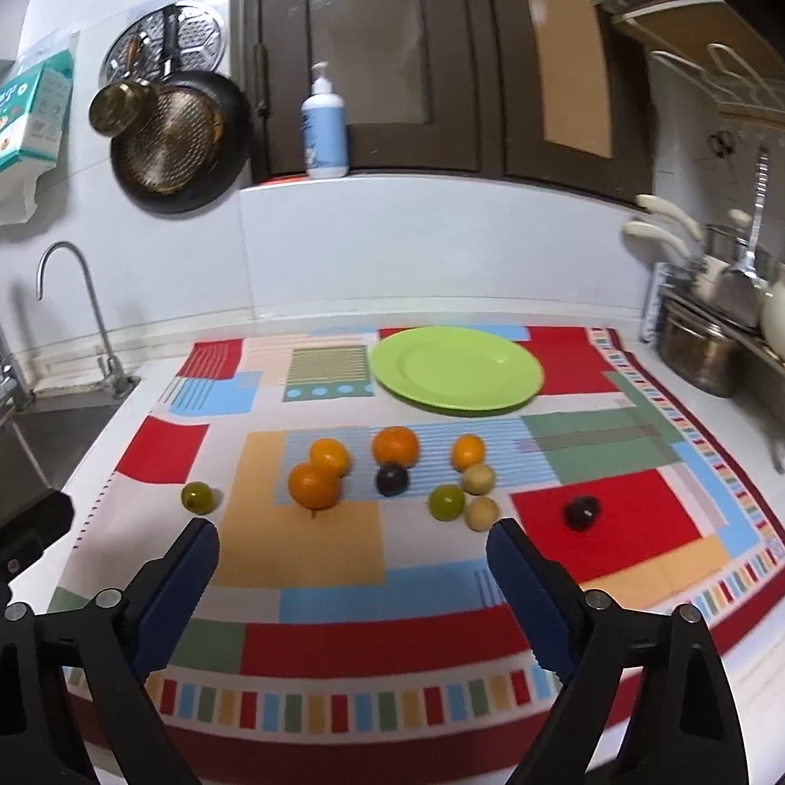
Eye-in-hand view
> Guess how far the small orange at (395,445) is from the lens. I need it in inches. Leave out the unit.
12.1
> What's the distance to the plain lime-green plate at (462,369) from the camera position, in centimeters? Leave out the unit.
45.7
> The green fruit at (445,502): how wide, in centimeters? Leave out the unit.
2.8
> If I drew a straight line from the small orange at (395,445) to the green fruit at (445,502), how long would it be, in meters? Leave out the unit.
0.067
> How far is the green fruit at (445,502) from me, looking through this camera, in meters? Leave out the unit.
0.265
